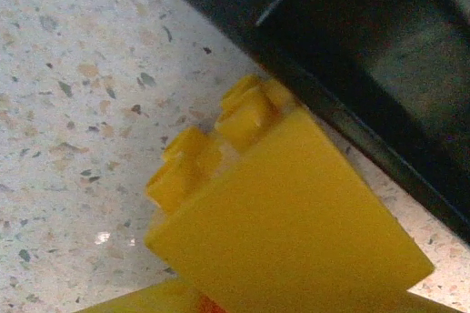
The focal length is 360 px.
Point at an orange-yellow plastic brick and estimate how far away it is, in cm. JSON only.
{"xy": [273, 227], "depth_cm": 5.5}
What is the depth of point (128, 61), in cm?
7.3
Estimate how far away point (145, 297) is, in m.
0.074
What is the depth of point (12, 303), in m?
0.093
